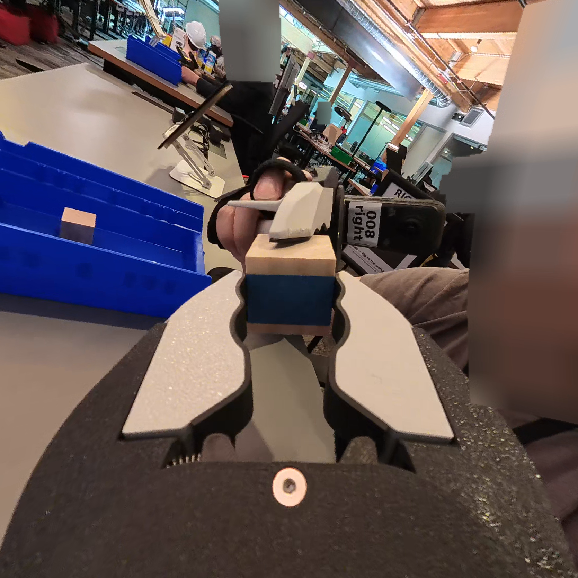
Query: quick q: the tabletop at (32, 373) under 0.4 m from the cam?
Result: yes
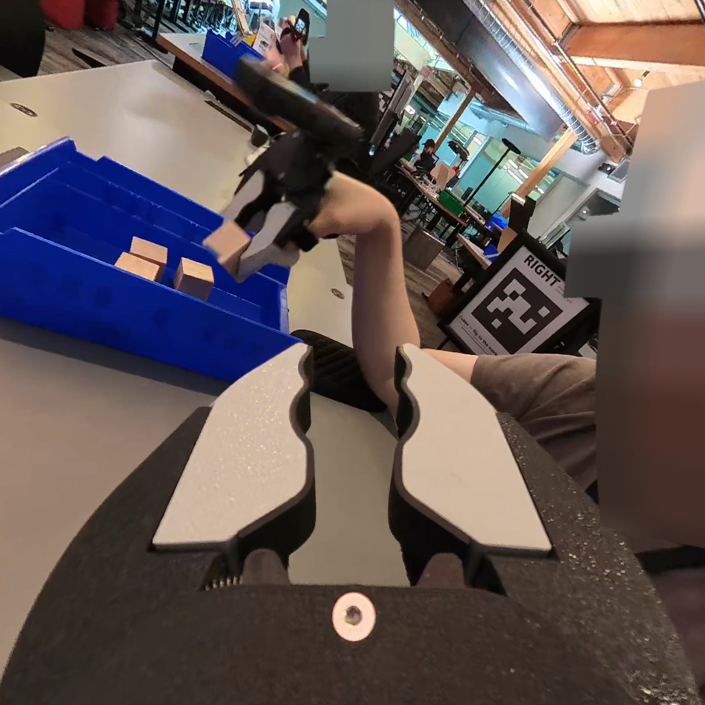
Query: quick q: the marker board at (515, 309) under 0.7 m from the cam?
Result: no
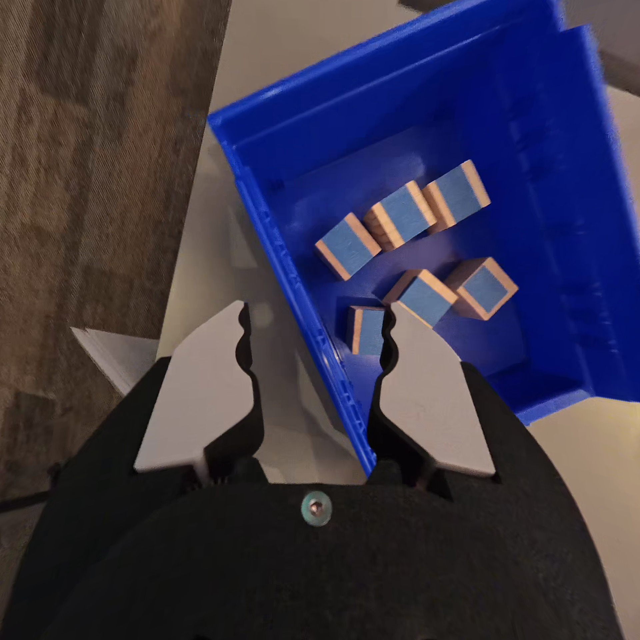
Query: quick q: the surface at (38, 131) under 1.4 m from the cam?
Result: yes
